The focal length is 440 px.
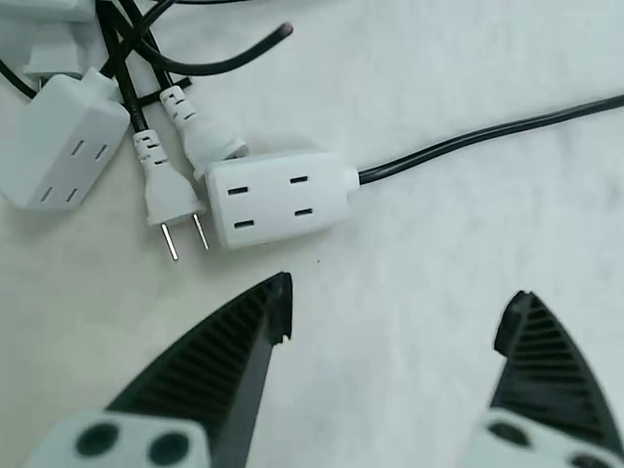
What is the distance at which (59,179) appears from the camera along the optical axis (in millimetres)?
167

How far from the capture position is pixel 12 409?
188 millimetres

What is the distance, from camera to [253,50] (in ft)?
0.59

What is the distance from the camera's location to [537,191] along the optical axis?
182mm

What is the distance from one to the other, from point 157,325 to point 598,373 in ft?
0.61

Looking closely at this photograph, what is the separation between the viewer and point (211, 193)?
15.3cm

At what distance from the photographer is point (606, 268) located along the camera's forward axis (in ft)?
0.60

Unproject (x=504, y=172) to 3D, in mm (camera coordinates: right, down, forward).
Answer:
(75, -26, 182)

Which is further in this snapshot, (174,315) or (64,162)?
(174,315)

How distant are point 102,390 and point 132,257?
0.190 ft

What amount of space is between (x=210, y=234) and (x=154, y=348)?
0.176ft

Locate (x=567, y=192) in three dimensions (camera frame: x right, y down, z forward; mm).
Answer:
(101, -17, 181)

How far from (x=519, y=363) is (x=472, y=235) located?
94 millimetres

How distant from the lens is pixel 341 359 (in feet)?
0.60

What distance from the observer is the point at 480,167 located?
0.18 m

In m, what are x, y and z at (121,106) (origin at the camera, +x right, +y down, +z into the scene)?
(-0.080, -0.051, 0.176)

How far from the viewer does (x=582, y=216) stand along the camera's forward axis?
0.18 meters

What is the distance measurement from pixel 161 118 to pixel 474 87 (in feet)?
0.43

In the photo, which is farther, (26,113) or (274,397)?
(274,397)

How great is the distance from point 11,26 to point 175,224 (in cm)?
10.9
